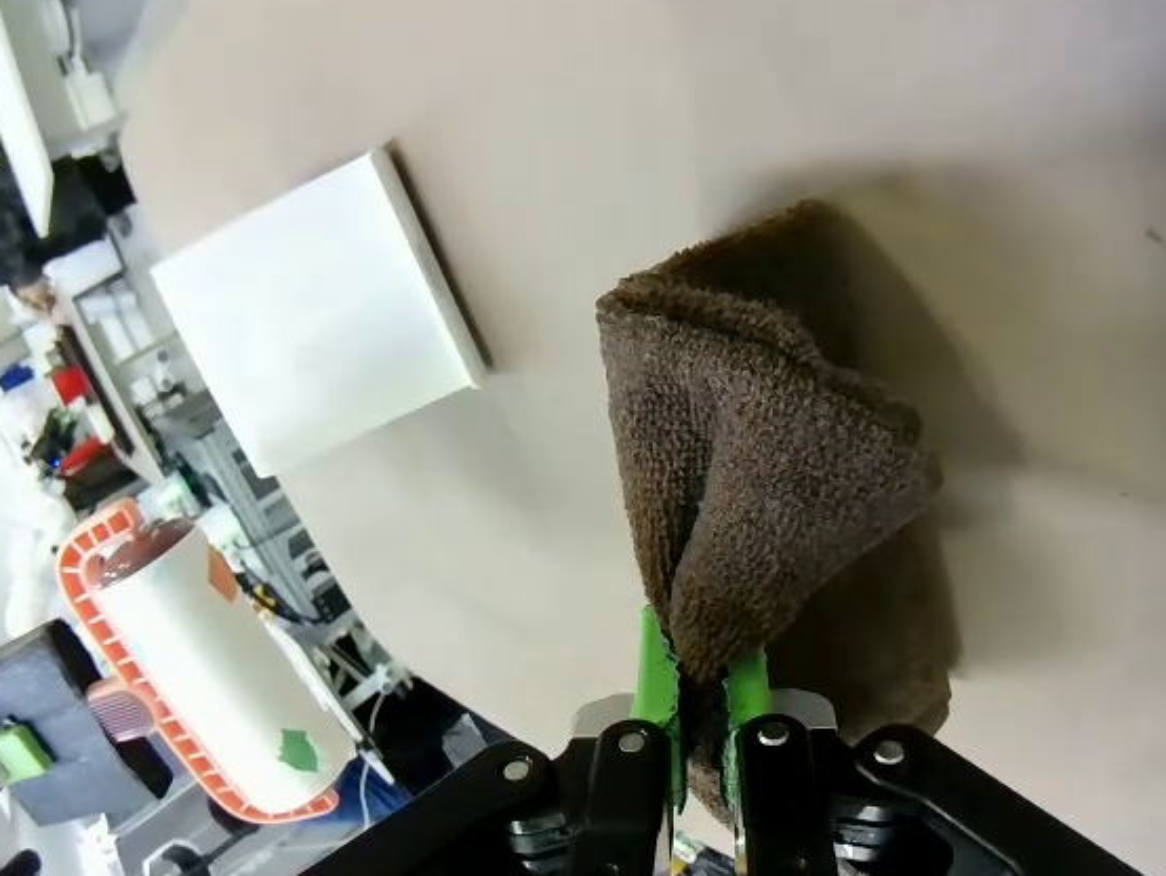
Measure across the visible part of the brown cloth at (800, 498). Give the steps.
Physical size ≈ 5.3 cm
Edges: (634, 540), (935, 466)
Size in pixels = √((935 - 634)² + (540 - 466)²) = 310 px
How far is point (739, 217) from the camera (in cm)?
19.3
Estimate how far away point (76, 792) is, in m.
0.248
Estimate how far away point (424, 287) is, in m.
0.295
